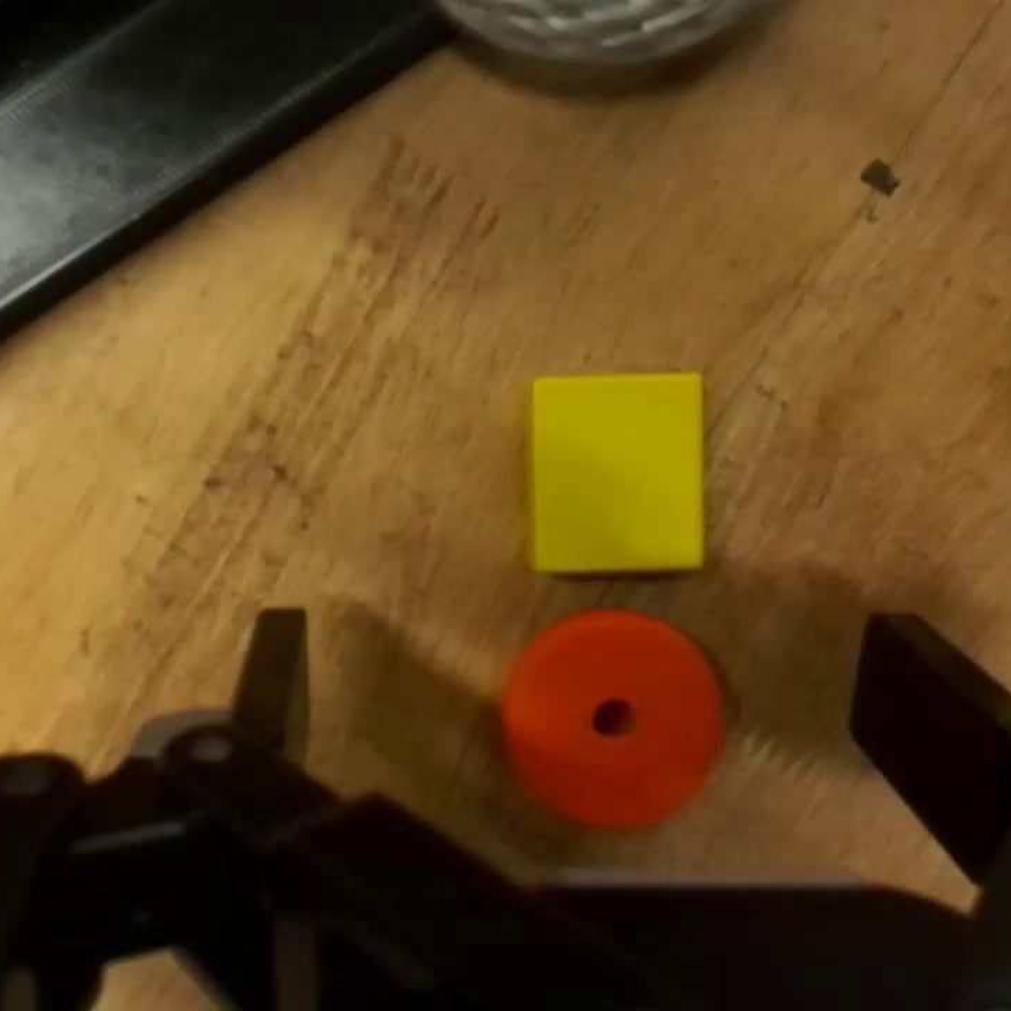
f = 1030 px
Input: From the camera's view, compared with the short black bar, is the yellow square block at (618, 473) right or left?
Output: right
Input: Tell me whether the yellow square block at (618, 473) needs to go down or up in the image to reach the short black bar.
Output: up
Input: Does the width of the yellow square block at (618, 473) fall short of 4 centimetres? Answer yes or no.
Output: yes
